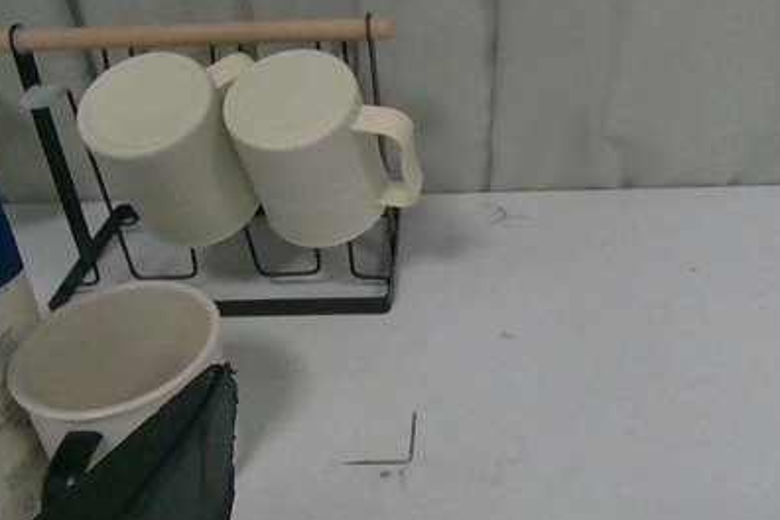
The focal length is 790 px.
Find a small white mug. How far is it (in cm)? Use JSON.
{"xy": [111, 355], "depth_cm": 41.3}
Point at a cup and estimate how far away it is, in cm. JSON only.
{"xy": [304, 129], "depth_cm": 41.7}
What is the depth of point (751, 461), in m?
0.41
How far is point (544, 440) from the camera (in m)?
0.42
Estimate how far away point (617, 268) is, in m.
0.55
